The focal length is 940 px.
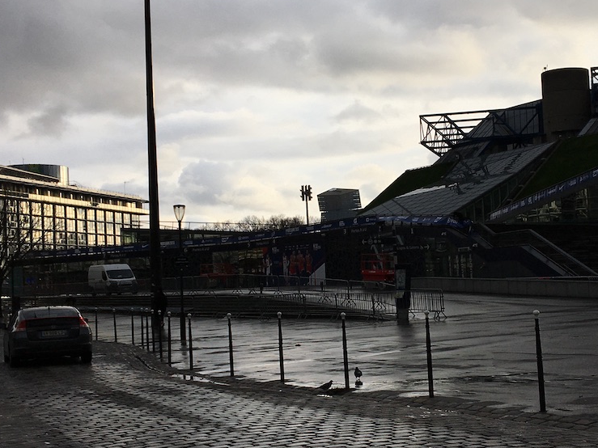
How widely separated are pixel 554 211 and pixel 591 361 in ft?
143

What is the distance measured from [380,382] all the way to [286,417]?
144 inches

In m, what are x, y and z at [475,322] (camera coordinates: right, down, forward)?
(5.42, 3.03, 28.54)

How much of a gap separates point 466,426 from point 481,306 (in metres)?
25.9

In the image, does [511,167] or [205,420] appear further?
[511,167]

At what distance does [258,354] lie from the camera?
22450mm

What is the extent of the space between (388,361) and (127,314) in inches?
1312

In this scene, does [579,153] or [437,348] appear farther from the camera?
[579,153]

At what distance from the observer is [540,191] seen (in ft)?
198

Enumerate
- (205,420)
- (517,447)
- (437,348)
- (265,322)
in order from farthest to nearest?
(265,322) > (437,348) > (205,420) > (517,447)

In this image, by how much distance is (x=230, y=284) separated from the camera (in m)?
63.5

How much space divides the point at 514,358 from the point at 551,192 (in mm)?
42594

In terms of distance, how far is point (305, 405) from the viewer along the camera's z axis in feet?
43.5

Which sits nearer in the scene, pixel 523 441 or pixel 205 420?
pixel 523 441

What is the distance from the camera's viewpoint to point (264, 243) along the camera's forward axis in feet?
239

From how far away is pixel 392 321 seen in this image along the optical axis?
31876 mm

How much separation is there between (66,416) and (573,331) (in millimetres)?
14020

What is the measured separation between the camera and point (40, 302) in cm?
6473

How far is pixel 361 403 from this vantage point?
1312 cm

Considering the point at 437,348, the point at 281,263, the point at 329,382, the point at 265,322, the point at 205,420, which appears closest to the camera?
the point at 205,420

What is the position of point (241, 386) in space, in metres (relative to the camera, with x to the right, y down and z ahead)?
(-0.99, 2.82, 16.41)

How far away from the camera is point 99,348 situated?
28034mm

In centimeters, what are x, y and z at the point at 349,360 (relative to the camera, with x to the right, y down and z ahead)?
(108, 286, 1966)
